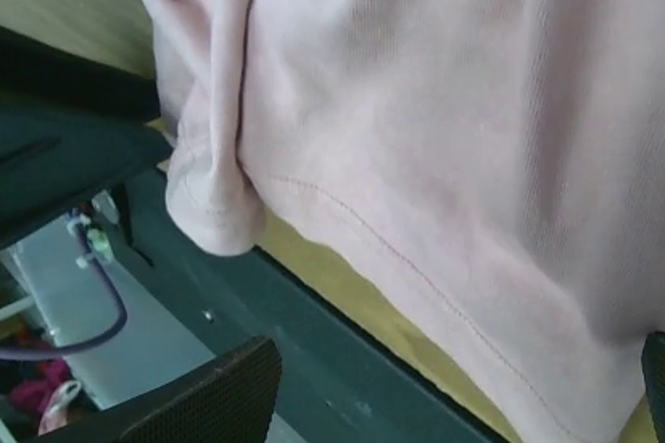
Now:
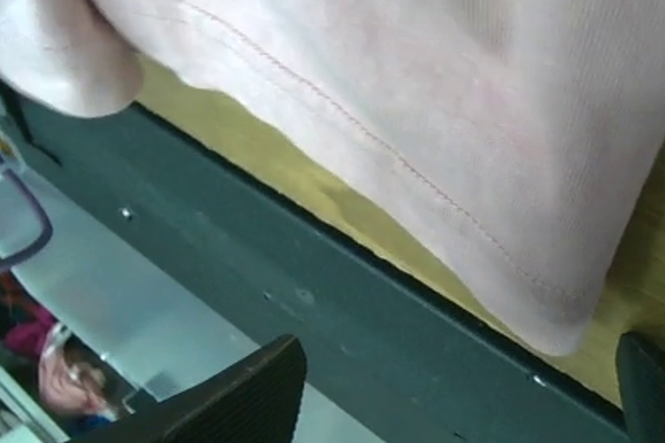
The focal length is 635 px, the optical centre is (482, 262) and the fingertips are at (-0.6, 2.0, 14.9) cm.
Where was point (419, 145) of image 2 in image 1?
[491, 324]
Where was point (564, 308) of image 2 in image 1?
out of view
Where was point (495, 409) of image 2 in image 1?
out of view
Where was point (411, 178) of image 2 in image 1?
[480, 343]
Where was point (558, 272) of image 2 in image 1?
[591, 428]
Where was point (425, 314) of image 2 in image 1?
[472, 439]
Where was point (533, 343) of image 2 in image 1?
out of view
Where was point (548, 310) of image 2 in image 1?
out of view
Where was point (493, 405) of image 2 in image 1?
out of view
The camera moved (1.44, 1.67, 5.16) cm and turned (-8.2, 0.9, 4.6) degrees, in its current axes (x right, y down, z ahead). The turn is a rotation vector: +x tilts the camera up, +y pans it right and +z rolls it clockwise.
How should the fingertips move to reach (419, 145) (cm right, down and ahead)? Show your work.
Match in image 1: (491, 324)
Lens distortion: small
Corrected for the turn = (491, 324) rotated by (8.2, -0.9, -4.6) degrees = (482, 232)
Disparity in y = 232 − 145 = 87 px
Pixels from centre = 232 − 262 = -30 px
Depth = (focal length × move down − pixels from centre × move ahead) / disparity = (635 × 1.67 − (-30) × 5.16) / 87 = (1060.45 − (-154.8)) / 87 = 1215.25 / 87 = 14.0 cm
Right of the camera = (x − centre x) × depth / focal length = (419 − 482) × 14.0 / 635 = -1.4 cm
Down from the camera = (y − centre y) × depth / focal length = (145 − 262) × 14.0 / 635 = -2.6 cm
From the fingertips = (right, down, depth) − fingertips = (-1.4, -2.6, 14.0) − (-0.6, 2.0, 14.9) = (-0.8, -4.6, -0.9) cm
Between the fingers? no
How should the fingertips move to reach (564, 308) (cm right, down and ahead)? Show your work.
Match in image 1: out of view, so can't triangulate
Depth ≈ 14.3 cm
Right of the camera = (x − centre x) × depth / focal length = (564 − 482) × 14.3 / 635 = 1.8 cm
Down from the camera = (y − centre y) × depth / focal length = (308 − 262) × 14.3 / 635 = 1.0 cm
From the fingertips = (right, down, depth) − fingertips = (1.8, 1.0, 14.3) − (-0.6, 2.0, 14.9) = (2.4, -1.0, -0.6) cm
Between the fingers? maybe
